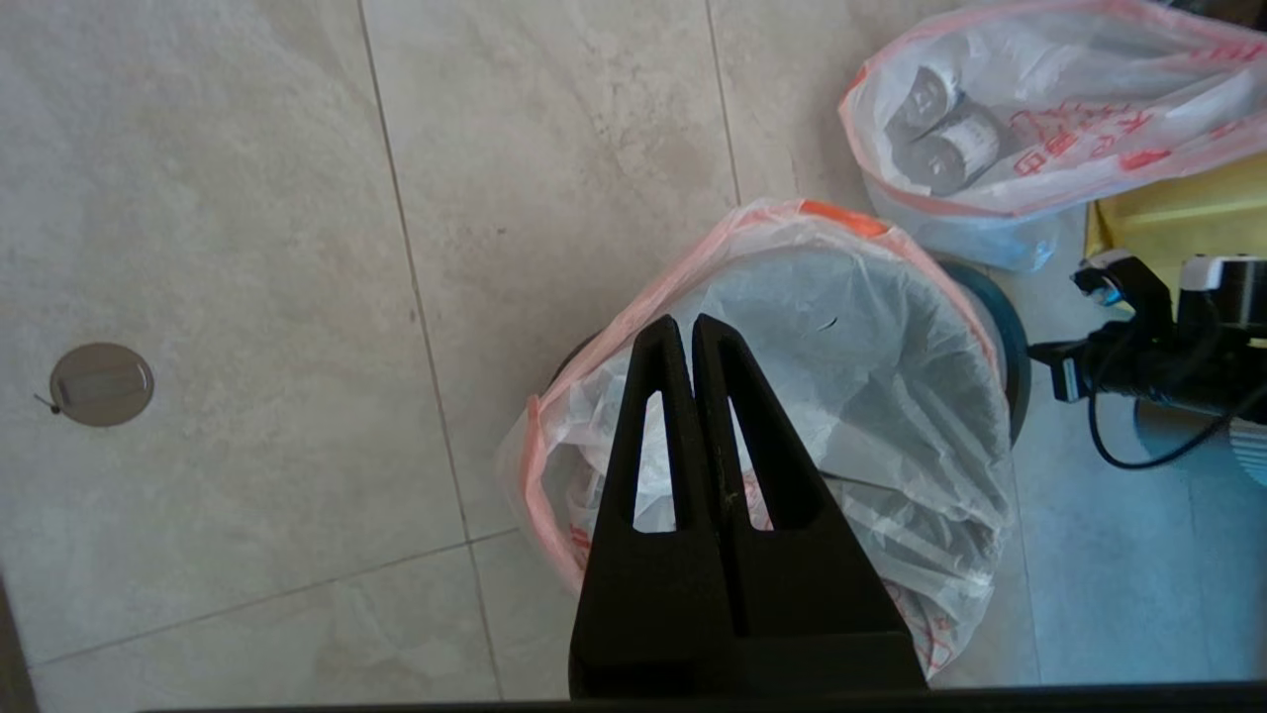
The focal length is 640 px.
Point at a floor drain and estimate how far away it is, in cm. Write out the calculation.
Position in the image: (101, 385)
Edges: (101, 343), (101, 426)
Size in the image = 426 − 343 = 83 px
Real size ≈ 6.0 cm
Depth = focal length × real size / size in the image = 640 × 6.0 / 83 = 46.3 cm
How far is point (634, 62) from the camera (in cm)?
59.1
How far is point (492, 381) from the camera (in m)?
0.549
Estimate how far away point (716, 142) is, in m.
0.615
